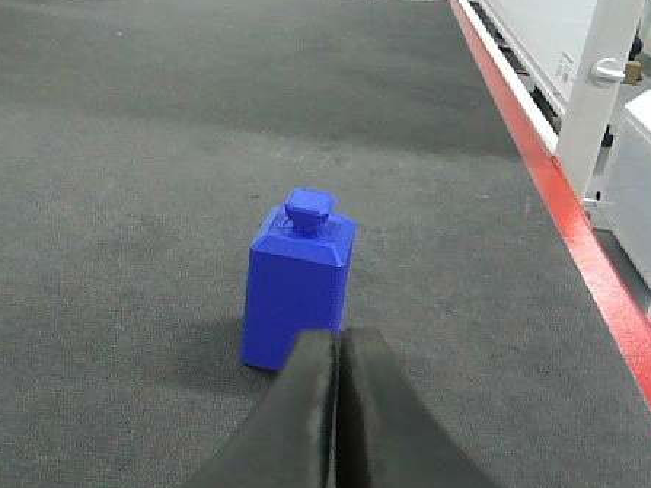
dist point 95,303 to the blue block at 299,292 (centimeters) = 12.7
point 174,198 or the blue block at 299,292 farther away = point 174,198
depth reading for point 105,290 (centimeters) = 40.9
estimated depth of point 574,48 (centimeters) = 69.7
